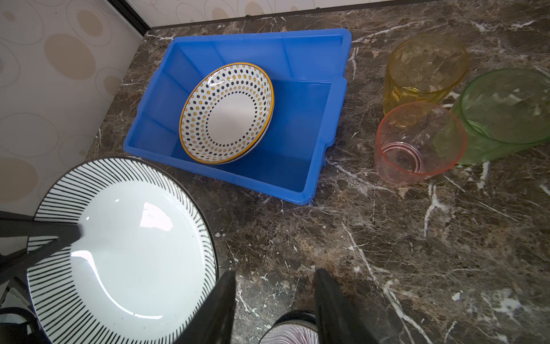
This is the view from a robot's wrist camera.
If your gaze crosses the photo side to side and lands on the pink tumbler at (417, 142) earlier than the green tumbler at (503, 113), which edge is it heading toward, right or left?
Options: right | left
right
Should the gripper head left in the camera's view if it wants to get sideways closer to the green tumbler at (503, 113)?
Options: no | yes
no
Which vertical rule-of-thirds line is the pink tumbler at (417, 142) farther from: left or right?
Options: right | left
left
